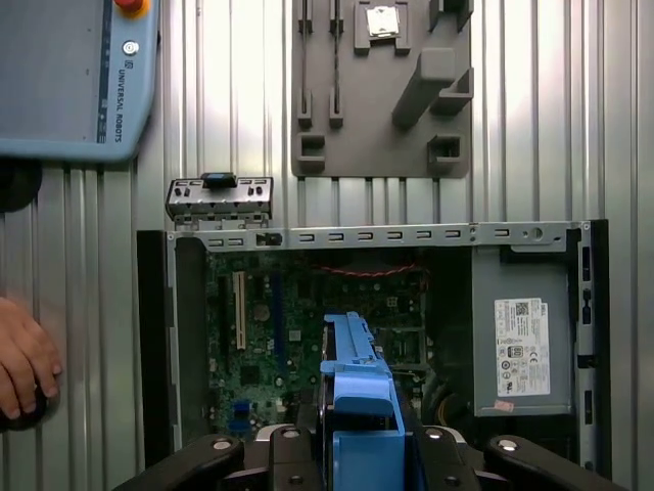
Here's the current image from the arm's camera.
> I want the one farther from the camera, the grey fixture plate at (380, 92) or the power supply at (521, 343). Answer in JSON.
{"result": "grey fixture plate"}
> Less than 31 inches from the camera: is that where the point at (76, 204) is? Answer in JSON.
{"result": true}
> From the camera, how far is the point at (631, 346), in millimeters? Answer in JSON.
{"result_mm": 484}
